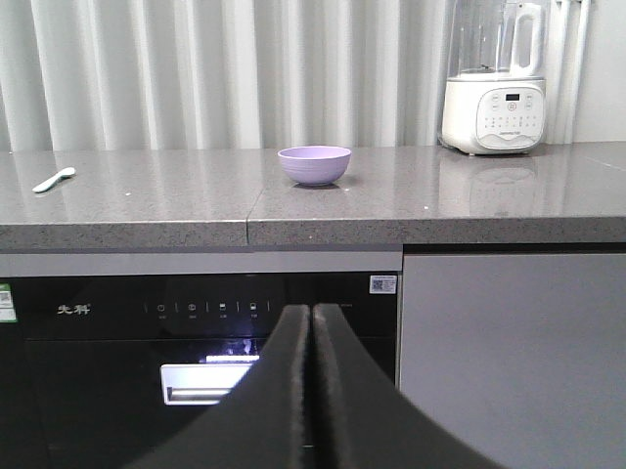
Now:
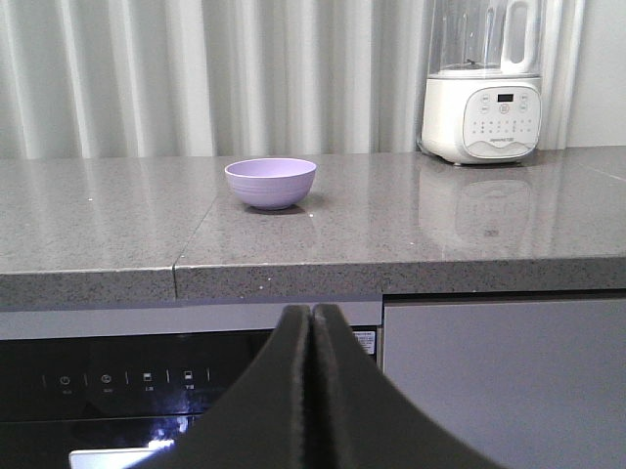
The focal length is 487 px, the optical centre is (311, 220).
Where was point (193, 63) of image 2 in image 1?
[245, 70]
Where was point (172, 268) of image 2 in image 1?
[246, 221]
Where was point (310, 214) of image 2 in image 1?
[346, 189]
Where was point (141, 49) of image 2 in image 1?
[202, 58]
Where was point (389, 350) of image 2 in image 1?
[408, 290]
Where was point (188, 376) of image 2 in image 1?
[253, 307]
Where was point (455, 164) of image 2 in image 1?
[469, 155]
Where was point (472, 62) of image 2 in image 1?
[486, 66]
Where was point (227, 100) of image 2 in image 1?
[273, 100]
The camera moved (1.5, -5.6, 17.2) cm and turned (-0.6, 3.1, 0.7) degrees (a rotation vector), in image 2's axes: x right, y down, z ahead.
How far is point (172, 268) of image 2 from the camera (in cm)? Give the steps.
Match in image 1: (246, 221)
Lens distortion: small
Without the rotation = (246, 221) rotated by (0.6, -3.1, -0.7) degrees = (219, 217)
Parallax in y = 217 − 268 = -51 px
Pixels from centre = 217 − 220 = -3 px
Depth = (focal length × move down − pixels from centre × move ahead) / parallax = (487 × (-5.6) − (-3) × 17.2) / (-51) = (-2727.2 − (-51.6)) / (-51) = -2675.6 / (-51) = 52.5 cm
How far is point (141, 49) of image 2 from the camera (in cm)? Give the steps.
Match in image 1: (202, 58)
Lens distortion: small
Without the rotation = (202, 58) rotated by (0.6, -3.1, -0.7) degrees = (171, 52)
Parallax in x = 171 − 141 = 30 px
Pixels from centre = 171 − 311 = -140 px
Depth = (focal length × move right − pixels from centre × move ahead) / parallax = (487 × 1.5 − (-140) × 17.2) / 30 = (730.5 − (-2408)) / 30 = 3138.5 / 30 = 104.6 cm
